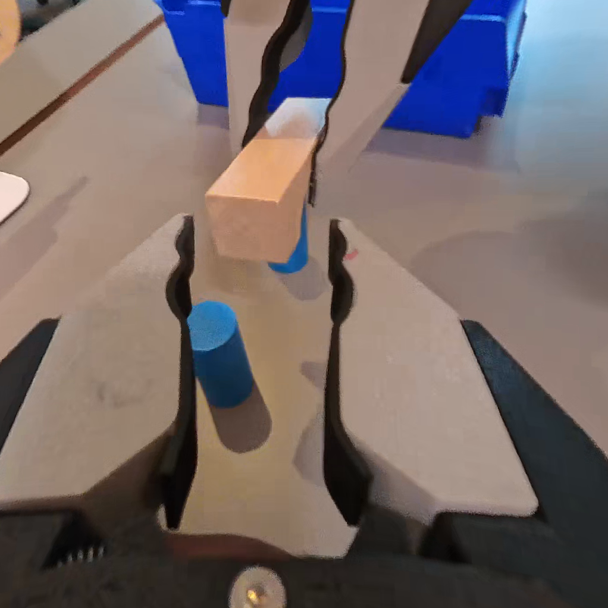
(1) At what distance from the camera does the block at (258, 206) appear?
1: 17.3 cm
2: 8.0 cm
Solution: 1
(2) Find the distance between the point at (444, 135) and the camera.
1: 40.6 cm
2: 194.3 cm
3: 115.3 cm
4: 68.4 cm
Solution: 1
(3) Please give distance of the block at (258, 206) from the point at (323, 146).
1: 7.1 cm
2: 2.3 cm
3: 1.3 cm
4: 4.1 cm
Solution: 4
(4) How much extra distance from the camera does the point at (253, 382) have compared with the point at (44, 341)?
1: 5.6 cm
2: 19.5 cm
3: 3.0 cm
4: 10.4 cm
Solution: 2
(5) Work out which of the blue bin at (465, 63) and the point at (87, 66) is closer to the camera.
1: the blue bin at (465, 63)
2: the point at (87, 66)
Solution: 1
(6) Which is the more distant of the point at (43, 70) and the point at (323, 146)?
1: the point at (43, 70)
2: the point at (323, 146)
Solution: 1
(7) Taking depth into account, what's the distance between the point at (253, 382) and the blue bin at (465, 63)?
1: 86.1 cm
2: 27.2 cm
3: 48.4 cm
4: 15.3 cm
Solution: 2
